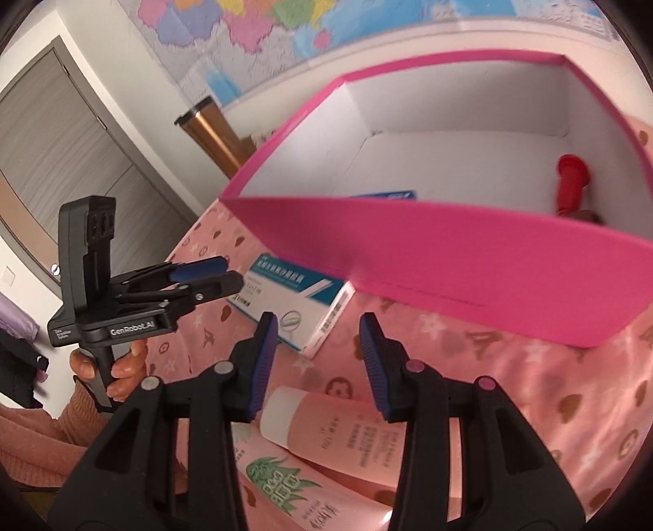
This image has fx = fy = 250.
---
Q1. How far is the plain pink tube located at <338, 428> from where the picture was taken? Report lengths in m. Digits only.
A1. 0.114

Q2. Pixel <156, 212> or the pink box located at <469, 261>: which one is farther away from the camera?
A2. pixel <156, 212>

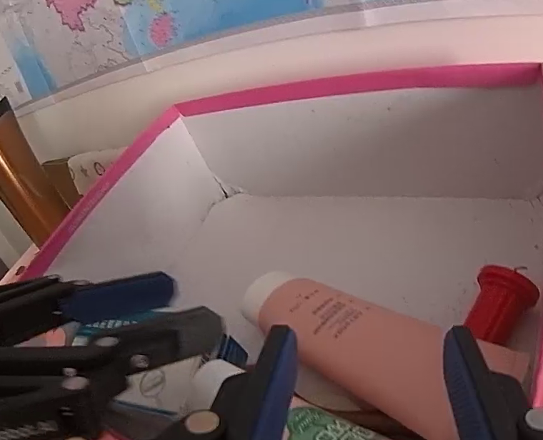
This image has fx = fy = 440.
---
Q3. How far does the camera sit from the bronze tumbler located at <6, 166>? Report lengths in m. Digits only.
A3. 0.459

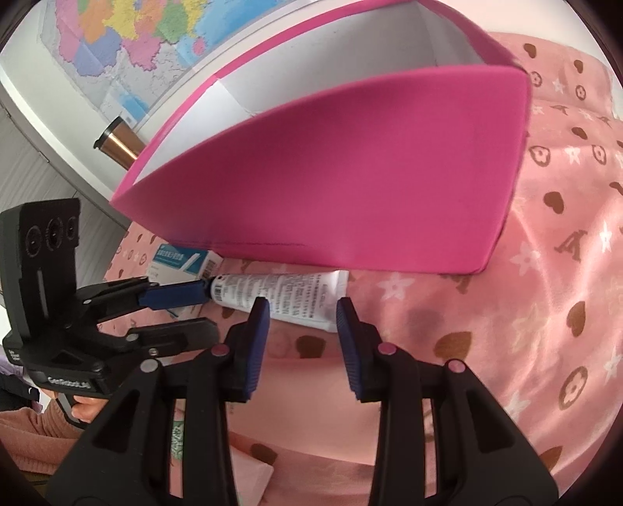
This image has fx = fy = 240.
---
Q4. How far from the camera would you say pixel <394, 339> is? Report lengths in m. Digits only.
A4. 0.107

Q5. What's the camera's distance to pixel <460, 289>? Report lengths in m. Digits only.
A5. 0.101

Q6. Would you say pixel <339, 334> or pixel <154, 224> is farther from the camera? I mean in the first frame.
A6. pixel <154, 224>

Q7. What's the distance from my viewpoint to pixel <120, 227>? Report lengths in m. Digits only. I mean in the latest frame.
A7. 1.166

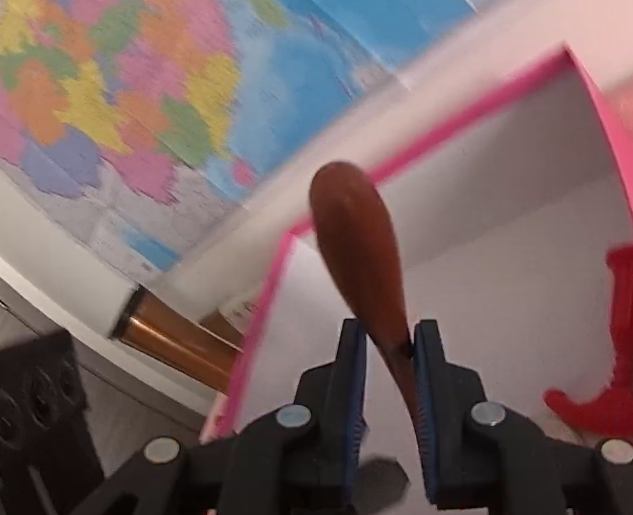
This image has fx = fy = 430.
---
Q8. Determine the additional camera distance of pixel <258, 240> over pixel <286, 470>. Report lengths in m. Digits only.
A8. 0.446

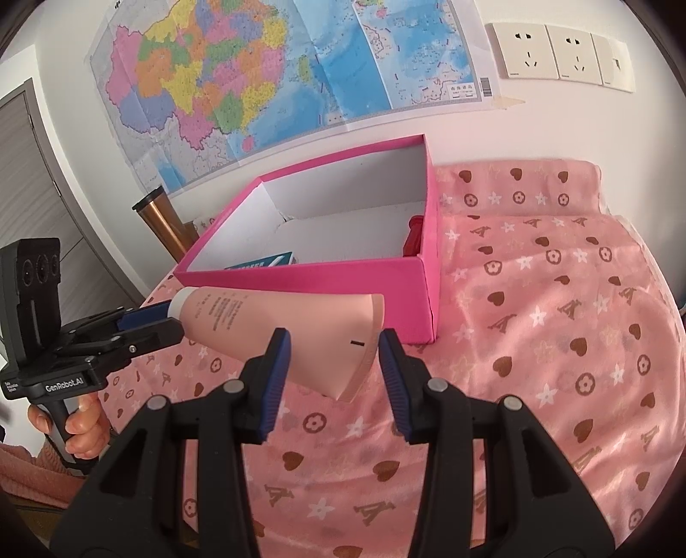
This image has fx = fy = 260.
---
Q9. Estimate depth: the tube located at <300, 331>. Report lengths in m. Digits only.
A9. 0.130

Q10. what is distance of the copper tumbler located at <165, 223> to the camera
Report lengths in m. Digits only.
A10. 0.499

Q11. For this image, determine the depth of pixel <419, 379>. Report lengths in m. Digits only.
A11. 0.081

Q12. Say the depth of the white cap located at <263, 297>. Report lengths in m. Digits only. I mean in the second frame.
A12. 0.257

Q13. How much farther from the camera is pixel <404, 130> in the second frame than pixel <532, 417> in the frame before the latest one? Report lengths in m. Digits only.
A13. 0.066

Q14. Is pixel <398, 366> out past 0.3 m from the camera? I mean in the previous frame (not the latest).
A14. No

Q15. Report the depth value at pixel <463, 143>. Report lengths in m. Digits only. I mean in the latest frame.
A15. 0.320

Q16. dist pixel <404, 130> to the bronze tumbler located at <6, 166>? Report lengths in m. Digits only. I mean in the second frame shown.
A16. 0.448

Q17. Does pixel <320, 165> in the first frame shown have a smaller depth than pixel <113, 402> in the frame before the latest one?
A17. Yes

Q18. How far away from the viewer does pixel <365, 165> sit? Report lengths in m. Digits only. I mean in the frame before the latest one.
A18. 0.365

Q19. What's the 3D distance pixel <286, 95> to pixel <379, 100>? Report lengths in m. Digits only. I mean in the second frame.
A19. 0.070

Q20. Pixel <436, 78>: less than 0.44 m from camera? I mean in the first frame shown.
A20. Yes

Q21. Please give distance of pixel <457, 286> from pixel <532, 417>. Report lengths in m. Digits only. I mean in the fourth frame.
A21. 0.138

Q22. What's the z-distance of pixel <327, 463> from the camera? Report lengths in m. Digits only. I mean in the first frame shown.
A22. 0.107

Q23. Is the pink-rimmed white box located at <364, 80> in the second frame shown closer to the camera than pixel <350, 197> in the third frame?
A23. No

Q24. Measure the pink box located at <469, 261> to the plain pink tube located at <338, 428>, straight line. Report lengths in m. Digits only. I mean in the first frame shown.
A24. 0.109

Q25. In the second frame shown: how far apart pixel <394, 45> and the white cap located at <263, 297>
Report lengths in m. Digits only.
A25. 0.190

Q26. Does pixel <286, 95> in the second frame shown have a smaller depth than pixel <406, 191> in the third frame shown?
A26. No

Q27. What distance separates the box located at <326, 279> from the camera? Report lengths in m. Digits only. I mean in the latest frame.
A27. 0.195

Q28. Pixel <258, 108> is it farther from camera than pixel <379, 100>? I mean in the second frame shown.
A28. Yes

